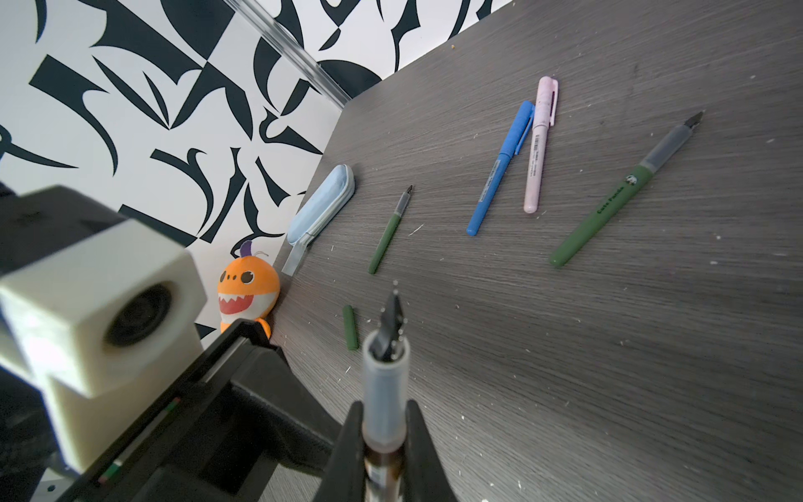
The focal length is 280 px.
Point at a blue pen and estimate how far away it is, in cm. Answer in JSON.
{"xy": [520, 128], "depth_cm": 27.6}
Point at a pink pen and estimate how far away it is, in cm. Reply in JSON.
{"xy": [548, 84], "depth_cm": 27.0}
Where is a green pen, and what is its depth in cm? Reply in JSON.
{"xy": [642, 173], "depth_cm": 18.4}
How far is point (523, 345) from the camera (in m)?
0.205
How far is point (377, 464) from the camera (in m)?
0.077
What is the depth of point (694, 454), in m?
0.132
